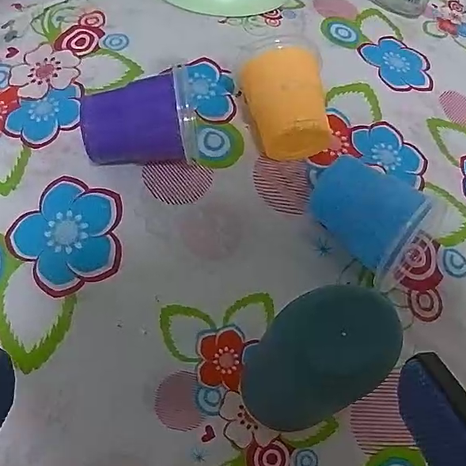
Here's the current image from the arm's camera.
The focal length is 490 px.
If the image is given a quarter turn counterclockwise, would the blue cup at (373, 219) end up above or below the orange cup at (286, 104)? Above
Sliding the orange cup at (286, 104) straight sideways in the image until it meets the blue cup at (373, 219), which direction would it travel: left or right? Right
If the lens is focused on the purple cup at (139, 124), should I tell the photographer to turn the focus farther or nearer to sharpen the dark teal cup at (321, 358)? Nearer
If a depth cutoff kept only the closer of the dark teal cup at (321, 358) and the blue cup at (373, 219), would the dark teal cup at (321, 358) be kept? Yes
